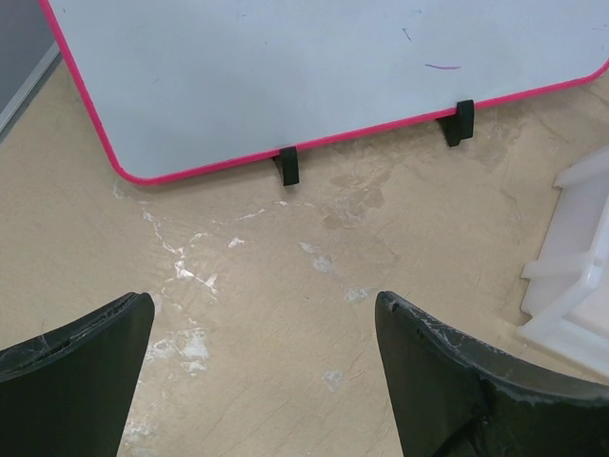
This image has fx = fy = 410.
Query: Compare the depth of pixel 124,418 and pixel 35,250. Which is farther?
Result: pixel 35,250
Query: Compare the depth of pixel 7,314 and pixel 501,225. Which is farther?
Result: pixel 501,225
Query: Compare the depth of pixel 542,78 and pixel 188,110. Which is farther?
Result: pixel 542,78
